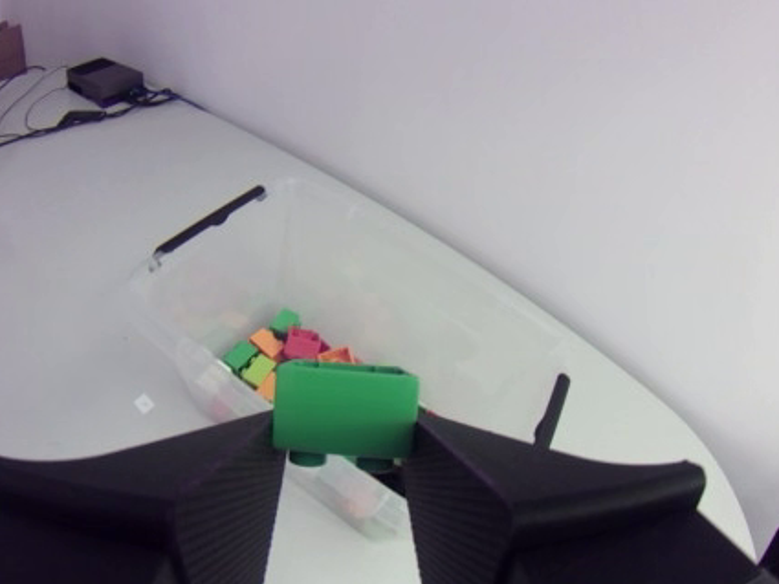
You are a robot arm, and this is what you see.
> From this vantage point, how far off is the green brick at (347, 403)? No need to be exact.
Roughly 9cm.
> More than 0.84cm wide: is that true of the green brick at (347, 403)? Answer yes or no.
Yes.
